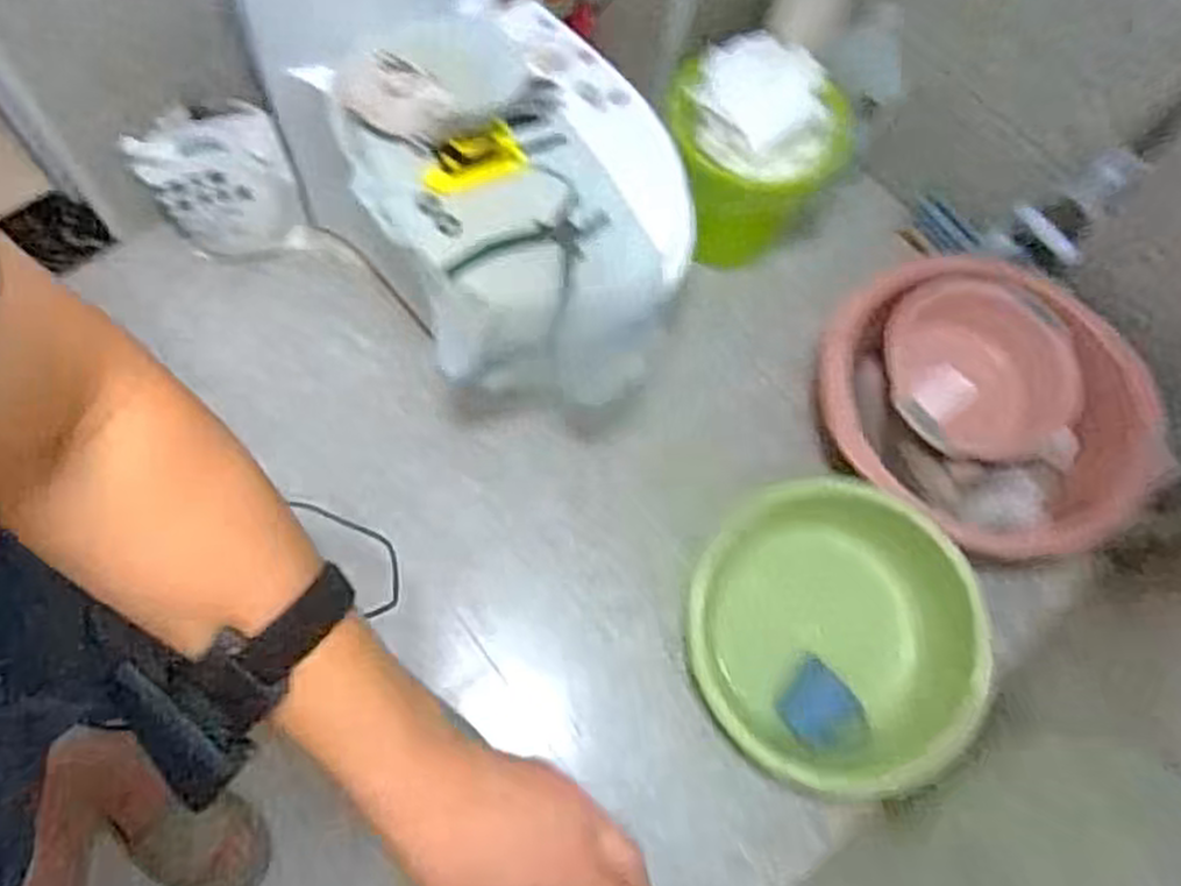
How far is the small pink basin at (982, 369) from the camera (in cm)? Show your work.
Endpoints: (885, 374), (1082, 374)
True size ≈ 27.8 cm
Size in pixels = 1082 - 885 = 197 px
Focal length ≈ 900 px
Depth = focal length · true size / size in pixels = 900 · 27.8 / 197 = 127.0 cm
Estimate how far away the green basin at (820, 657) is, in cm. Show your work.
Endpoints: (839, 476), (839, 800)
True size ≈ 39.6 cm
Size in pixels = 800 - 476 = 324 px
Depth = focal length · true size / size in pixels = 900 · 39.6 / 324 = 110.0 cm
